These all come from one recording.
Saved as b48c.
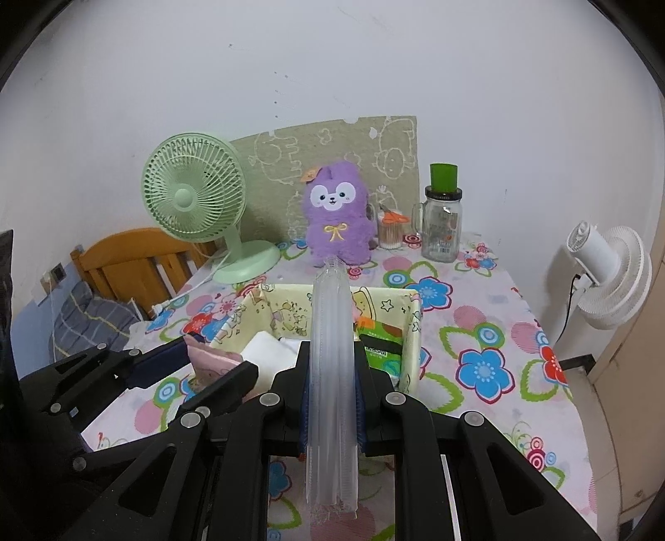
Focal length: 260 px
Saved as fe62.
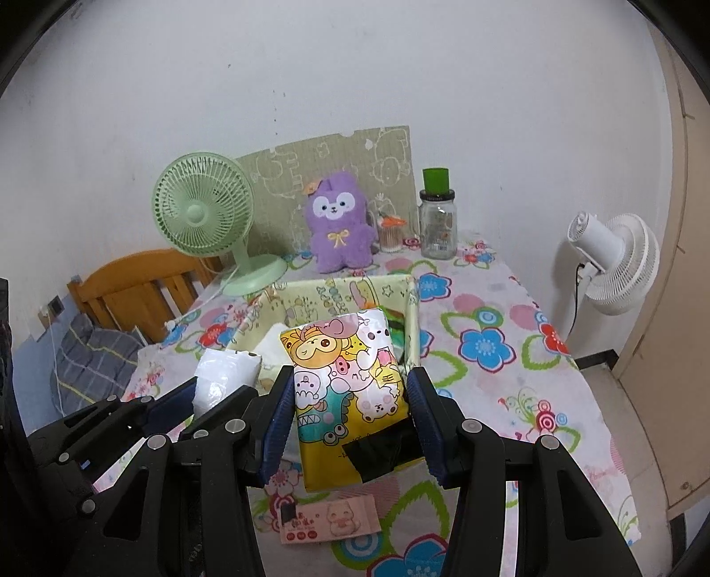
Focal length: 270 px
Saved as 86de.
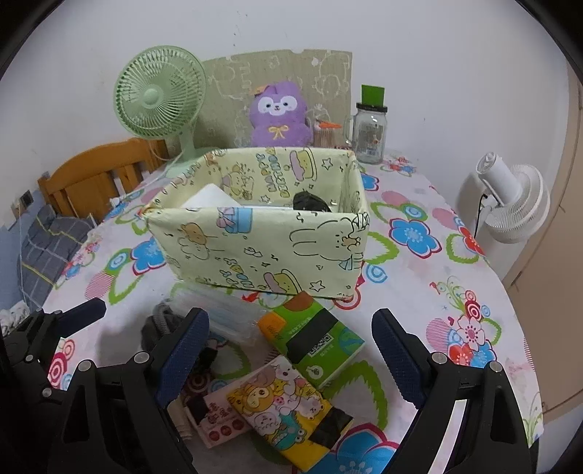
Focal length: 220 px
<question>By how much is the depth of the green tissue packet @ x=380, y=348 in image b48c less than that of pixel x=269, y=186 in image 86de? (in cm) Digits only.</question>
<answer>4.6</answer>
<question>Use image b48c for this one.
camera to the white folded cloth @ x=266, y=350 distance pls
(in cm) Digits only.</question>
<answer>26.3</answer>
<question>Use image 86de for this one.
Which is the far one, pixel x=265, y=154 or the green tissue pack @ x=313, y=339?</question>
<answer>pixel x=265, y=154</answer>
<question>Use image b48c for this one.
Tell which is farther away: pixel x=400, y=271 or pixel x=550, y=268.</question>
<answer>pixel x=550, y=268</answer>
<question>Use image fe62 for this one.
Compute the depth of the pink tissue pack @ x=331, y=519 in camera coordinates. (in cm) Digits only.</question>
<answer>18.3</answer>
